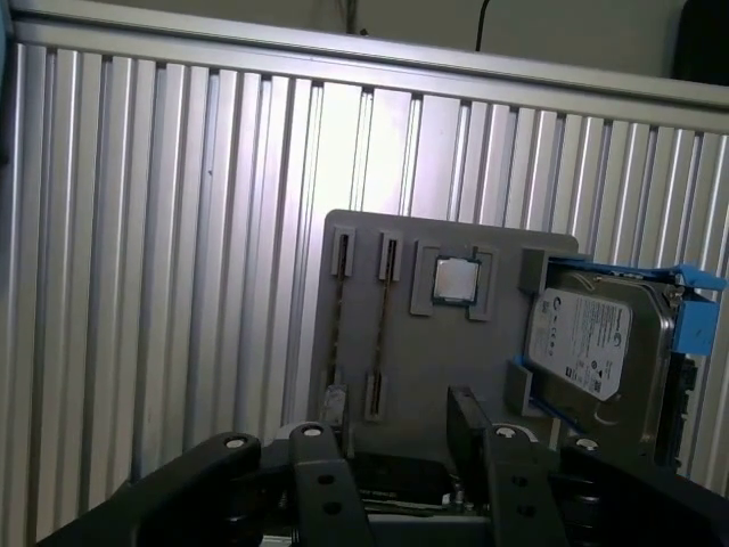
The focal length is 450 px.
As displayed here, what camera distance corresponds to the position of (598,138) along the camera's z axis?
36.2cm

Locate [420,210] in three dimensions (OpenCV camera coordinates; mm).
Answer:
(44, -55, 358)

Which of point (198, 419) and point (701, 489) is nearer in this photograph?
point (701, 489)

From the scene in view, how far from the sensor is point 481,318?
353 millimetres

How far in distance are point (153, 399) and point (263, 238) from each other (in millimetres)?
159

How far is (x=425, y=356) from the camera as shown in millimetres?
362

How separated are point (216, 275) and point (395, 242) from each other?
0.143 m

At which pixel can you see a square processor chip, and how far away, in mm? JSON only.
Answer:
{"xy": [456, 280], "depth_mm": 347}

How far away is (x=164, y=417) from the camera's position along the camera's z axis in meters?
0.365

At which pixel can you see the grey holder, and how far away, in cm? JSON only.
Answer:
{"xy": [371, 227], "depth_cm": 35.0}

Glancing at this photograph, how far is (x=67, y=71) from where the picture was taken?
0.336 m

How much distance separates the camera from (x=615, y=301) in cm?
25.9

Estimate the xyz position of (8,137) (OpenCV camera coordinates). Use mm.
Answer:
(-270, -107, 337)

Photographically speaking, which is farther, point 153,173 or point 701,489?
point 153,173

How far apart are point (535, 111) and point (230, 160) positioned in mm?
245

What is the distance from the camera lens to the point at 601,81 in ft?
1.169

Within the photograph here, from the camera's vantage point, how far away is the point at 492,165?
1.177 ft

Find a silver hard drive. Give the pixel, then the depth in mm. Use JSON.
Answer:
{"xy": [592, 353], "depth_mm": 275}

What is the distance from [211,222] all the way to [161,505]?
0.971 feet

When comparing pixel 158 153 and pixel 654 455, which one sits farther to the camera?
pixel 158 153
